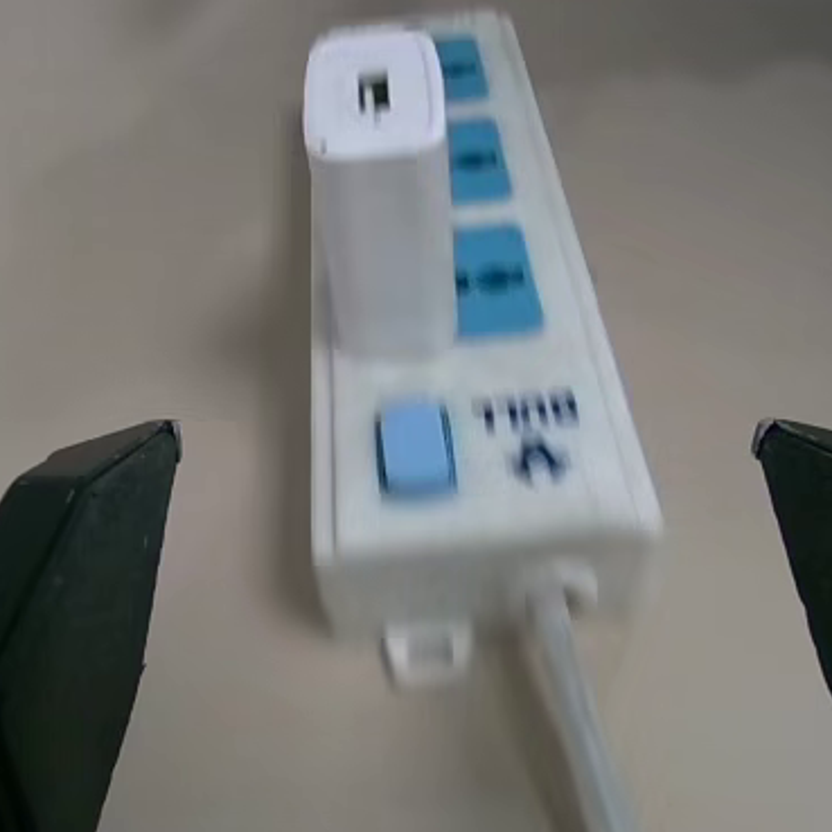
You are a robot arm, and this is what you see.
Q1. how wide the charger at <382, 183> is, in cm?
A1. 2.1 cm

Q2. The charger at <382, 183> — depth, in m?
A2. 0.134 m

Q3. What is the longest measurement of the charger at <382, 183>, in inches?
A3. 2.2 in

